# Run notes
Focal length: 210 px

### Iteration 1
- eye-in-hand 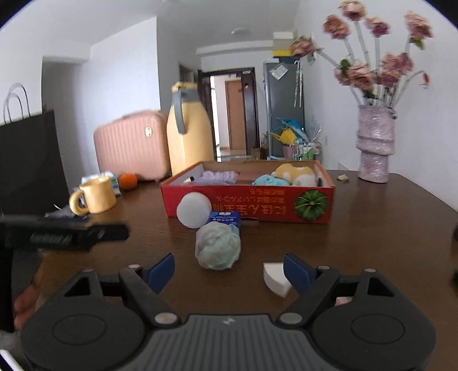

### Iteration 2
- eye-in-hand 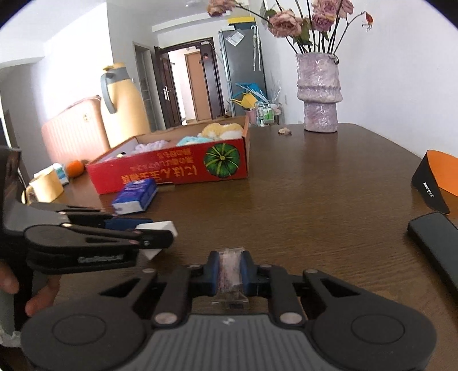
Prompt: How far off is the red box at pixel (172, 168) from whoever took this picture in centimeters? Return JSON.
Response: {"answer_cm": 35.3}

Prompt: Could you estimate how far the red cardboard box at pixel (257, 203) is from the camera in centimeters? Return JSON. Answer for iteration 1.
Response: {"answer_cm": 37.4}

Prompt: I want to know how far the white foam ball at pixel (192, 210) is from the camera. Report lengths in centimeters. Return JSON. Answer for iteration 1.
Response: {"answer_cm": 36.6}

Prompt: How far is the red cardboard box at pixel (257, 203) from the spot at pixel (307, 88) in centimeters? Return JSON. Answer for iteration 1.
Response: {"answer_cm": 274.9}

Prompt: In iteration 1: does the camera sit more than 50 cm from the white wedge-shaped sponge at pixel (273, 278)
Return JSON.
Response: {"answer": false}

